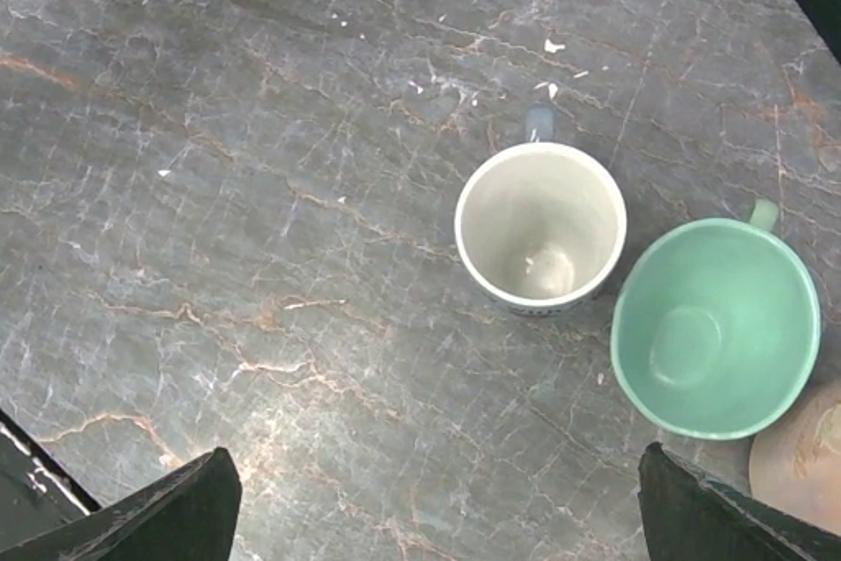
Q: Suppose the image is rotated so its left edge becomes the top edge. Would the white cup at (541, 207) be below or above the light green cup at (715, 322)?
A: above
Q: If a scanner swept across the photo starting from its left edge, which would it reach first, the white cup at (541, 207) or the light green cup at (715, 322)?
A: the white cup
